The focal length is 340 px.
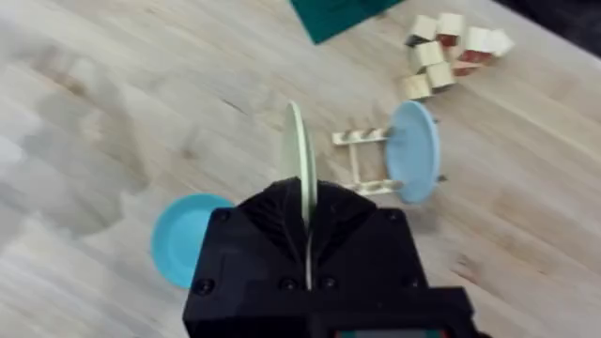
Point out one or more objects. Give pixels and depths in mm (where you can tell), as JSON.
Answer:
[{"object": "dish rack", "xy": [369, 161], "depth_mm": 447}, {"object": "sky-blue plate", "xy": [414, 153], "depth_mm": 377}, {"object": "cream plate", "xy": [300, 161]}]

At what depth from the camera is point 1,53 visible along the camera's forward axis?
17.75 inches

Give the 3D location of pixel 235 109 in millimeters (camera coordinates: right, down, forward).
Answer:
(-91, -72, 451)

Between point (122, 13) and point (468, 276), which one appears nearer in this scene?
point (468, 276)

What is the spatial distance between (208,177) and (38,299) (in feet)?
0.801

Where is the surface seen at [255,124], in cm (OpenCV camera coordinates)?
(-6.4, -5.2, 44.9)

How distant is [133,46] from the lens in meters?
0.459

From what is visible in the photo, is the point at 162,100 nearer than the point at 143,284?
No

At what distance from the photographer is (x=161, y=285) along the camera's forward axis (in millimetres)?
417

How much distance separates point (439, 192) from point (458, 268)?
9.9 centimetres

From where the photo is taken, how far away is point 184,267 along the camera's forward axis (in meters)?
0.415

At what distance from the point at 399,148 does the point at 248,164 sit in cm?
18.9

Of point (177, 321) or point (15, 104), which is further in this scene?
point (15, 104)

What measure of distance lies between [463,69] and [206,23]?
34.9 centimetres

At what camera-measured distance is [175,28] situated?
1.524 feet

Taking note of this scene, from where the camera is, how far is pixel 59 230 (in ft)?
1.380

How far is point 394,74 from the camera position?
0.466 m

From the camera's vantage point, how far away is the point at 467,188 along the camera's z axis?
0.449m
